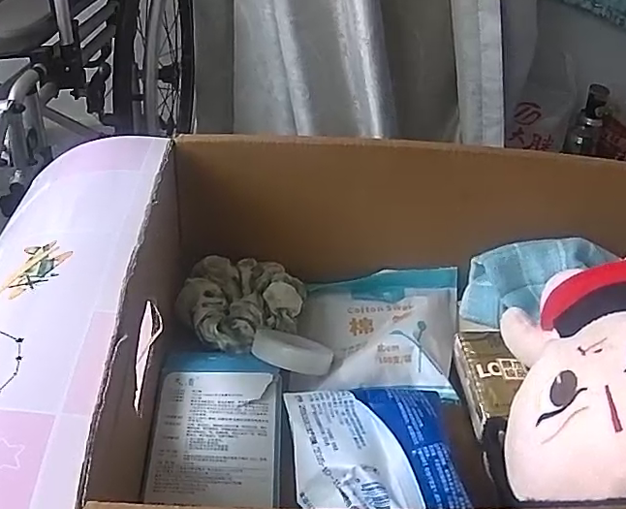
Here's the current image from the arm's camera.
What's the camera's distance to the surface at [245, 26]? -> 1.105 m
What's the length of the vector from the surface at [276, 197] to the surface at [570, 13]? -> 1.268 m
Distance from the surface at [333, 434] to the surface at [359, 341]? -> 0.106 m
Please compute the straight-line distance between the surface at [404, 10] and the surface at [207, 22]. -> 0.447 m
